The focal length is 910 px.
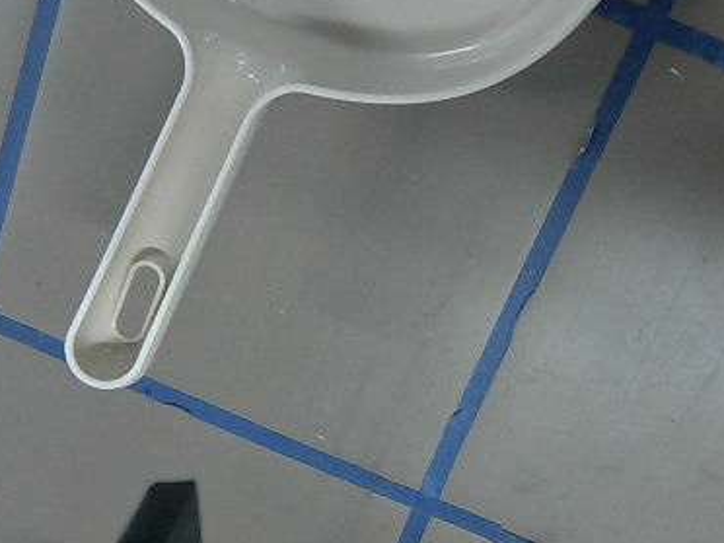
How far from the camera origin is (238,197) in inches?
16.08

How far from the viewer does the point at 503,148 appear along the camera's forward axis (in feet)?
1.255

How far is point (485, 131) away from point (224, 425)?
18.8 centimetres

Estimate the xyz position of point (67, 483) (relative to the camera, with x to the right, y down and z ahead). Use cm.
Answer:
(-14.8, 10.7, 46.7)

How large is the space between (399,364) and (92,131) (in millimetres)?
173

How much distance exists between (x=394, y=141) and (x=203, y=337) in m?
0.130

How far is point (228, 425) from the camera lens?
441mm

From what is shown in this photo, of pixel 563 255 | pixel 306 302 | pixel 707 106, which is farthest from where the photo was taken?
pixel 306 302

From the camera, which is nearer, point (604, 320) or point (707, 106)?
point (707, 106)

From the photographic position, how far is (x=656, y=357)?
1.302 ft

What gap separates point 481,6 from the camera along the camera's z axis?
1.187ft

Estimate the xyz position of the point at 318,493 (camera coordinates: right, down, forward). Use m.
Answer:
(-0.021, 0.108, 0.445)

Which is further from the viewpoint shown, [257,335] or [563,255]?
[257,335]

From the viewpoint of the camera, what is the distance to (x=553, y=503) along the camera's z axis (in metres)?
0.426

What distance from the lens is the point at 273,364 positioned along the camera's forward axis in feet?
1.408

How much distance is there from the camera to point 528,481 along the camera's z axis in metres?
0.425

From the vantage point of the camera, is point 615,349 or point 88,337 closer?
point 88,337

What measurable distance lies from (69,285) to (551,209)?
22.6 cm

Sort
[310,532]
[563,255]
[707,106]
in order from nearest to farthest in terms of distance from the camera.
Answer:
[707,106], [563,255], [310,532]

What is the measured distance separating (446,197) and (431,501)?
148mm

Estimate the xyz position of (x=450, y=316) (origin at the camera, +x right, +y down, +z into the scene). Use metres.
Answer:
(0.040, 0.020, 0.408)

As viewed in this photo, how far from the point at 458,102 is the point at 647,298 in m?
0.118

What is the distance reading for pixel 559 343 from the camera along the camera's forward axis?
403mm
